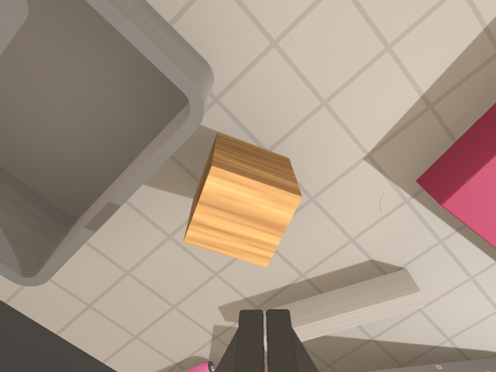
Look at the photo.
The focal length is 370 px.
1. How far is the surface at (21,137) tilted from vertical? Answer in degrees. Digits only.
90
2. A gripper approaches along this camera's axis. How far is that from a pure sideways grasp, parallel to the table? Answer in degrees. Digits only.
64
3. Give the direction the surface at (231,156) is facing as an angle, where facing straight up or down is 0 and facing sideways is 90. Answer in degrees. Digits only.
90
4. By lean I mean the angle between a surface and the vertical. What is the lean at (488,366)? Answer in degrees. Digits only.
0
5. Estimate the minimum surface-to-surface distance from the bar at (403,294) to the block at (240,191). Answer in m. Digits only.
0.062
